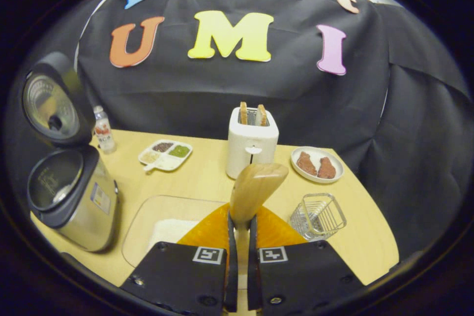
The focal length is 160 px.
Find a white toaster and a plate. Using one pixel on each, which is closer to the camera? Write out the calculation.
White toaster: pixel (252, 140), depth ~ 34.6 cm
Plate: pixel (316, 153), depth ~ 54.5 cm
Depths: 34.6 < 54.5
Answer: white toaster
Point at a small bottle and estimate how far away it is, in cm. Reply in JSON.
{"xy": [102, 125], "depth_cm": 37.8}
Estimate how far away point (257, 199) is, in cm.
9.5
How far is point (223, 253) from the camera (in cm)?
6.0
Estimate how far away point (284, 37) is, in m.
0.52
